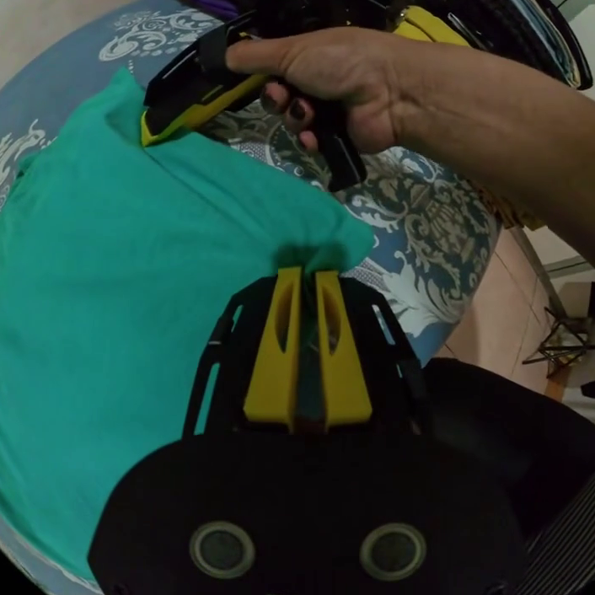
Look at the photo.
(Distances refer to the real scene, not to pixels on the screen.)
range the spot at pixel x=285, y=163 to the spot at pixel x=400, y=163: 6 inches
range the spot at pixel x=208, y=131 to the spot at pixel x=204, y=464: 11 inches
range the spot at pixel x=392, y=157 to the spot at pixel x=225, y=136: 8 inches
